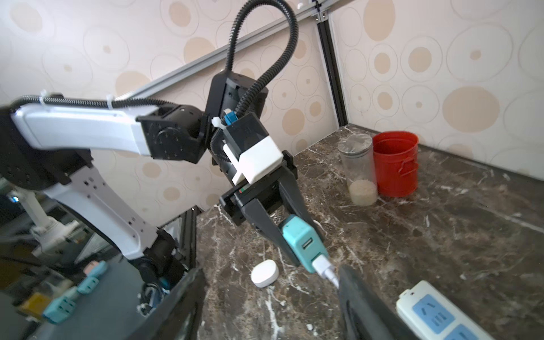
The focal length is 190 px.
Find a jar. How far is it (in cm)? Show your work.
Pixel: (354, 146)
Edges: (354, 134), (361, 205)
Size in pixels = √((361 − 354)² + (205 − 134)²) = 71 px
True size ≈ 16.2 cm
Depth = focal length × true size / size in pixels = 190 × 16.2 / 71 = 43.4 cm
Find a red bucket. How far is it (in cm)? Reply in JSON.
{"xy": [395, 144], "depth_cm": 45.3}
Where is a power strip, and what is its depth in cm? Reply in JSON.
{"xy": [433, 318], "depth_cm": 25.1}
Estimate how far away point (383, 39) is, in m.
0.535
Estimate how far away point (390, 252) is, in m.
0.364
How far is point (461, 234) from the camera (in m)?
0.339
